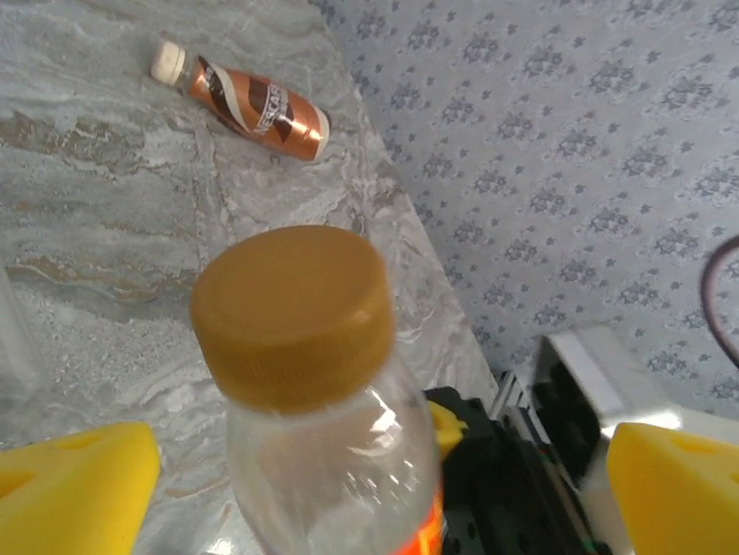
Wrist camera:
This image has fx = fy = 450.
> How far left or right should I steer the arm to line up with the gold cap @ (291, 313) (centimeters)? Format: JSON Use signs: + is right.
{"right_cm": -1.6}
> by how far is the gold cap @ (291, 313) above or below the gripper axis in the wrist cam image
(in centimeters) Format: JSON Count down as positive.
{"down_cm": -3.1}
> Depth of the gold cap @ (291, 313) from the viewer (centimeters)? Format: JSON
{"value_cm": 8.1}
